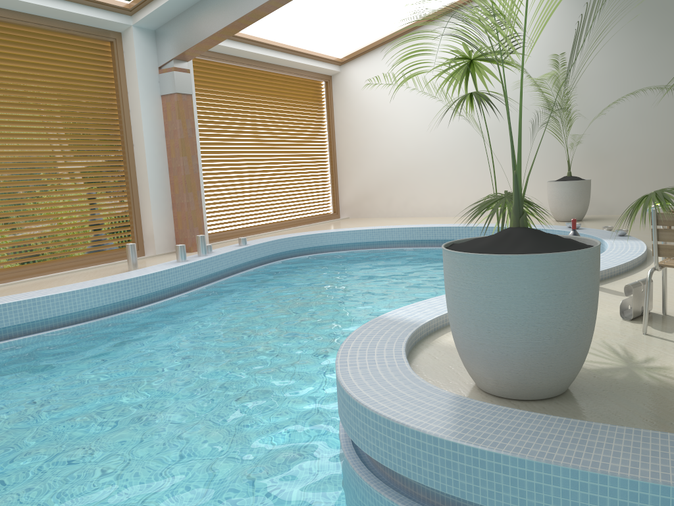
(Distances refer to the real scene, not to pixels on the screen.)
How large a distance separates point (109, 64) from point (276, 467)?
23.0ft

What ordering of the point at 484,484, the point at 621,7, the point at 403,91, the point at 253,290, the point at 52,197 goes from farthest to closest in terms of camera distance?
the point at 403,91
the point at 621,7
the point at 52,197
the point at 253,290
the point at 484,484

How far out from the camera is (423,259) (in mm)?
8037

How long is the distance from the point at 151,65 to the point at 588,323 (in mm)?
7178

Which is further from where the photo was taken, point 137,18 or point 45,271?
point 137,18

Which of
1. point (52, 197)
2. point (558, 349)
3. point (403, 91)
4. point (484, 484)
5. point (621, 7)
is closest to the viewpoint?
point (484, 484)

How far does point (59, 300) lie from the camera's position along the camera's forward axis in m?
5.25

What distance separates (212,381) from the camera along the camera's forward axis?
3680 millimetres

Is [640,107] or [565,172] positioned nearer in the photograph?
[640,107]

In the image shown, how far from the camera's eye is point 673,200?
941 centimetres

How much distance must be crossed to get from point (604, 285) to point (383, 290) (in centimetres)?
226

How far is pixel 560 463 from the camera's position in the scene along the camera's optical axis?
178 cm

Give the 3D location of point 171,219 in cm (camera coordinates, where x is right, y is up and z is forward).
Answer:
(-235, 48, 828)

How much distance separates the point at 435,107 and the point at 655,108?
374 centimetres

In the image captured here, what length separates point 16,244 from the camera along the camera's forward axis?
6.89m

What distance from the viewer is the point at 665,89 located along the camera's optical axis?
30.3 ft

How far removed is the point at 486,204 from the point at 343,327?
2.00 m

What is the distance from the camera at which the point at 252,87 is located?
10437mm

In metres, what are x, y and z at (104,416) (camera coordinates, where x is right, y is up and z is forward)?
(-1.29, -0.90, 3.24)

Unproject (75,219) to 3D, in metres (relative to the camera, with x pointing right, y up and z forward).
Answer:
(-3.38, 0.43, 7.55)

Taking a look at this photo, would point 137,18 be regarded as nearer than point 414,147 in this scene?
Yes

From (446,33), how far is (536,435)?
10186 mm

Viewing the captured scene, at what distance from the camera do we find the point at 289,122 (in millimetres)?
11440
